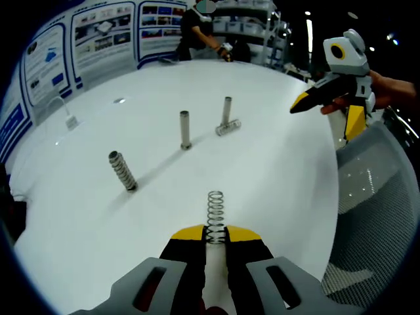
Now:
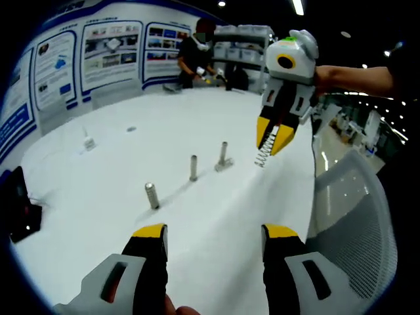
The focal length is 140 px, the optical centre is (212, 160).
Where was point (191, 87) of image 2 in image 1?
[189, 59]
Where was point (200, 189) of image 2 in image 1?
[195, 159]
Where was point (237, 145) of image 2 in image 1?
[243, 106]
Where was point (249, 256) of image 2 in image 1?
hidden
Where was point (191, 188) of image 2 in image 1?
[182, 158]
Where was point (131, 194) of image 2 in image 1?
[105, 172]
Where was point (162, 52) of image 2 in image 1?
[157, 29]
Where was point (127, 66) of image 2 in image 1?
[121, 46]
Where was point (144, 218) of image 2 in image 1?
[119, 204]
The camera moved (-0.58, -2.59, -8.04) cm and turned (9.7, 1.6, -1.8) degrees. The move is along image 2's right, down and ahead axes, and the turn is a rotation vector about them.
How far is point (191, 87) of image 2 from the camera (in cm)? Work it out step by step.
In image 1: (189, 59)
Lens distortion: too large to triangulate
Estimated depth ≈ 133.9 cm
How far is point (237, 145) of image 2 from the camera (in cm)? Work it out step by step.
In image 1: (243, 106)
Lens distortion: too large to triangulate
Estimated depth ≈ 42.7 cm
